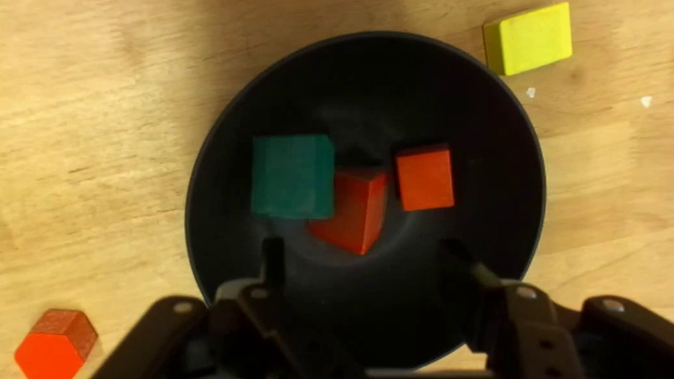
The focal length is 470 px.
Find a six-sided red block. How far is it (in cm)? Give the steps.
Position in the image: (52, 352)
Edges: (32, 329), (81, 365)
Size in the image = sqrt((81 - 32)**2 + (365 - 329)**2) = 61 px
Physical size ~ 3.4 cm
Distance from the camera = focal length * physical size / size in the image = 470 * 3.4 / 61 = 26.2 cm
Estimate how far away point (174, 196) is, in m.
0.276
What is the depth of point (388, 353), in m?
0.259
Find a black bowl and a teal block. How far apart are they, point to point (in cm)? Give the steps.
Black bowl: pixel (386, 90), depth ~ 24.9 cm
Teal block: pixel (294, 159), depth ~ 23.4 cm
Offset in the image plane ~ 6.2 cm
Depth offset = 24.9 - 23.4 = 1.5 cm
Distance = sqrt(offset in the image plane**2 + depth offset**2) = sqrt(6.2**2 + 1.5**2) = 6.4 cm
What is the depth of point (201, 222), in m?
0.227
